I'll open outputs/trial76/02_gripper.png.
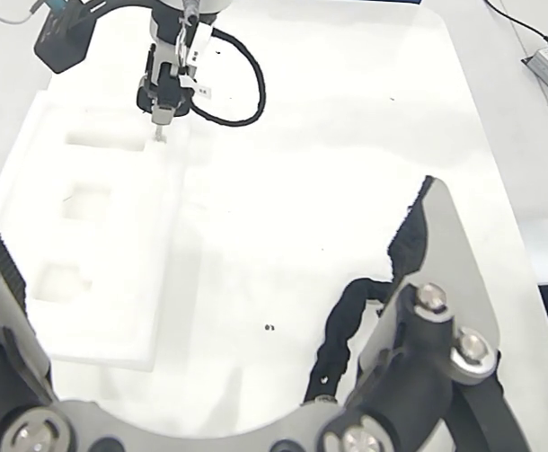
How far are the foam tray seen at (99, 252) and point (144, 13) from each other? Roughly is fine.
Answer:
42 cm
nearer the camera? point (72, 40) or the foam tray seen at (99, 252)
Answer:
point (72, 40)
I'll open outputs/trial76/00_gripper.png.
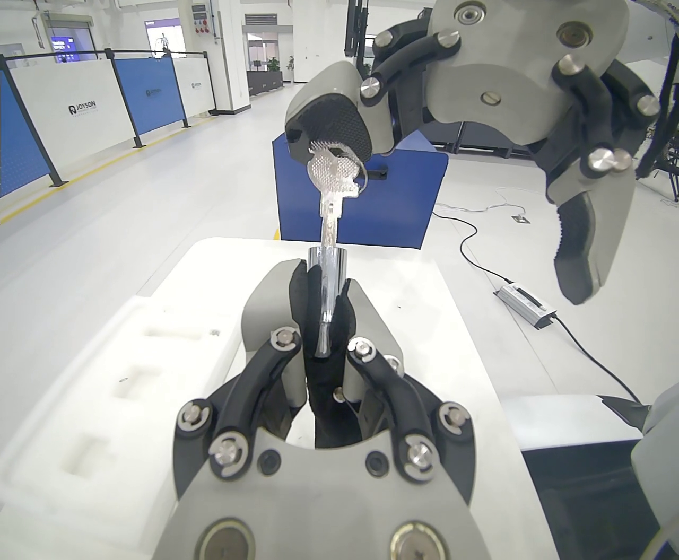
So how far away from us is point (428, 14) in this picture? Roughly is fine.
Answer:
10 cm
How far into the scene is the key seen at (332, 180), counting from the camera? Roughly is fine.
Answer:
13 cm
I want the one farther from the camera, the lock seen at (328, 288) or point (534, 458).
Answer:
point (534, 458)
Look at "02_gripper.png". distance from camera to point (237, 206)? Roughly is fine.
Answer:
51 cm
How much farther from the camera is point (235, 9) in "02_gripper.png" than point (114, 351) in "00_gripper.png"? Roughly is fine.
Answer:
30 cm
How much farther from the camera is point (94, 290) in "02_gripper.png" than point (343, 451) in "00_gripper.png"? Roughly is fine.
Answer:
35 cm
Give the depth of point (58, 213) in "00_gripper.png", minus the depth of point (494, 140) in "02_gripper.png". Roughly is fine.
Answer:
62 cm
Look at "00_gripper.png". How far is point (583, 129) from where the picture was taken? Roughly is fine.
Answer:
8 cm
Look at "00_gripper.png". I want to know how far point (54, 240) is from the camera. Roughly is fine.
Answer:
171 cm
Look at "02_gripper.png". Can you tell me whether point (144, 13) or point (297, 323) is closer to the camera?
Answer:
point (297, 323)
